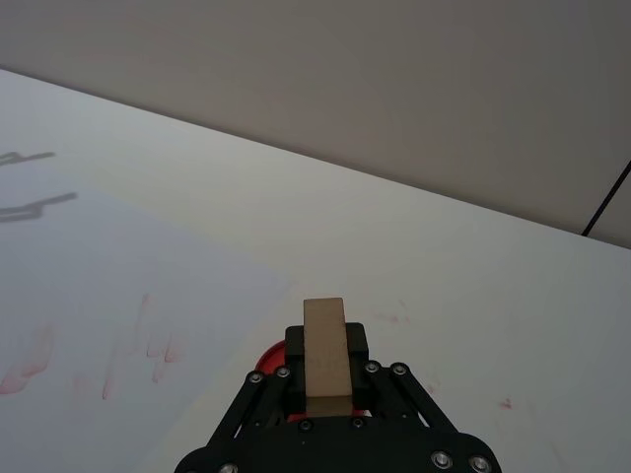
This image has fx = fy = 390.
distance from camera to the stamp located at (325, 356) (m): 0.148
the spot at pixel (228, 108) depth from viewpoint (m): 0.449
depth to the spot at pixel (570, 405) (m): 0.239
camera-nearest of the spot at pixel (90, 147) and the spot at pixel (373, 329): spot at pixel (373, 329)
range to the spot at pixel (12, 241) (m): 0.288
